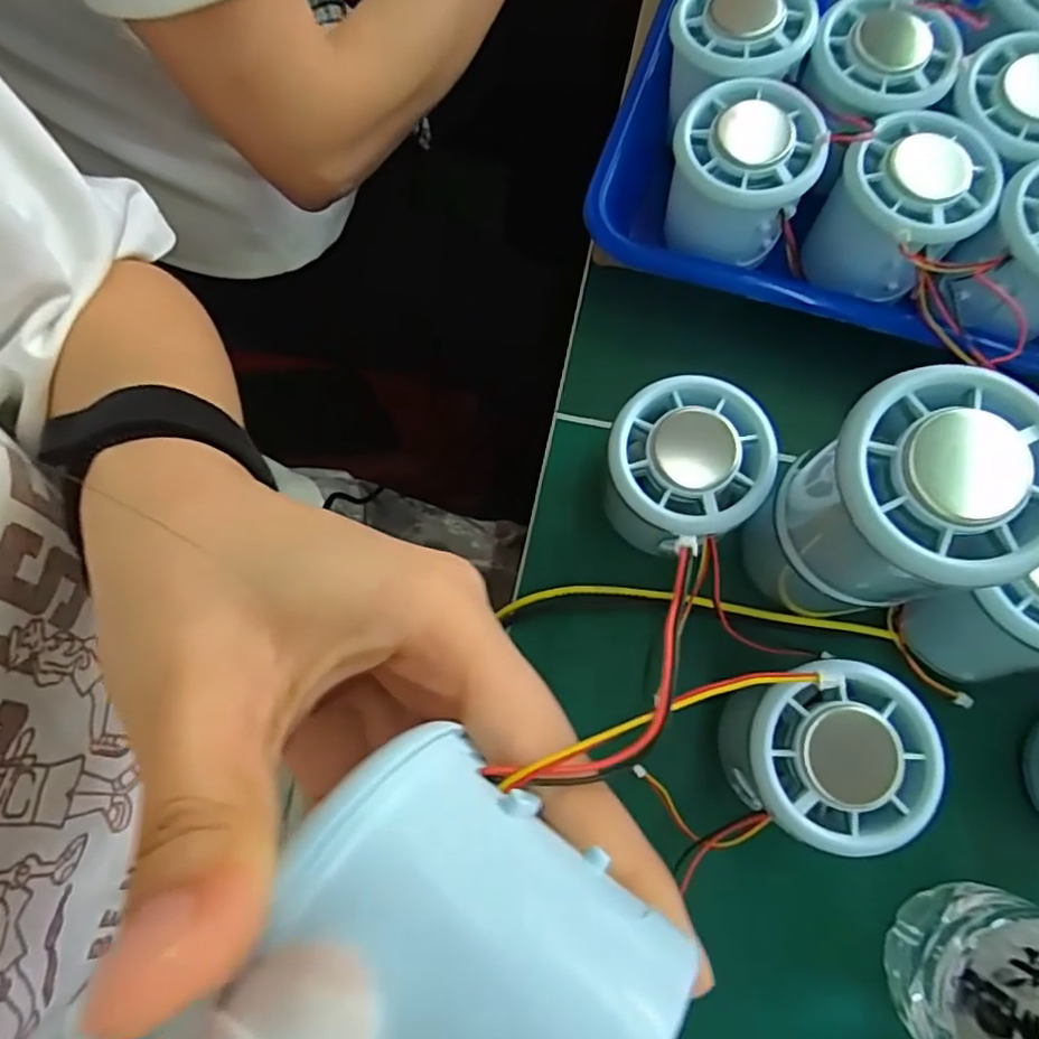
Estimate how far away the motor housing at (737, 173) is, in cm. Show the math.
Edge pixels: (746, 79), (746, 267)
Real span ≈ 7.7 cm
Apparent span = 267 - 79 = 188 px
Focal length ≈ 690 px
Depth = focal length · real span / apparent span = 690 · 7.7 / 188 = 28.3 cm
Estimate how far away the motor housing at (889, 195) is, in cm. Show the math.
Edge pixels: (810, 284), (978, 132)
Real span ≈ 9.0 cm
Apparent span = √((978 - 810)² + (284 - 132)²) = 227 px
Depth = focal length · real span / apparent span = 690 · 9.0 / 227 = 27.4 cm
